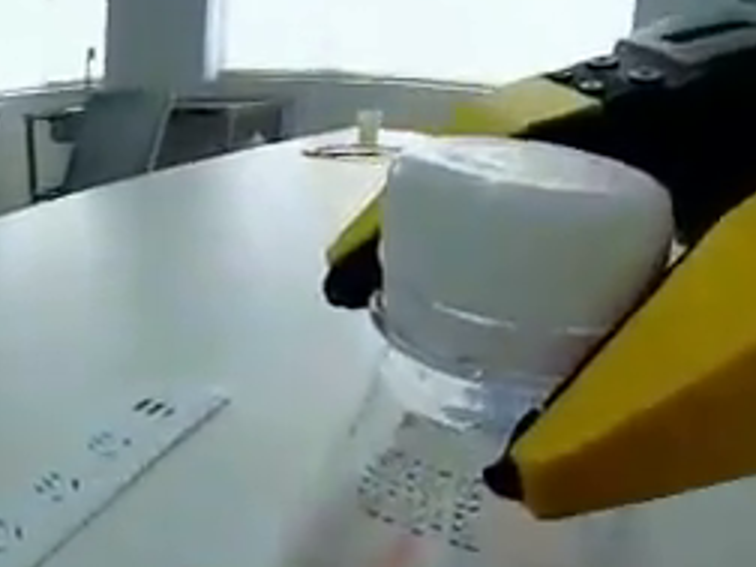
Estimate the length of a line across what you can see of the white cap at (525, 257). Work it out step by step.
Physical size ≈ 3.1 cm
Edges: (383, 248), (662, 267)
Size in pixels = √((662 - 383)² + (267 - 248)²) = 280 px
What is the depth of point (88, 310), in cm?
46.9
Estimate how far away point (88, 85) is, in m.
2.62
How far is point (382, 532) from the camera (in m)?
0.07
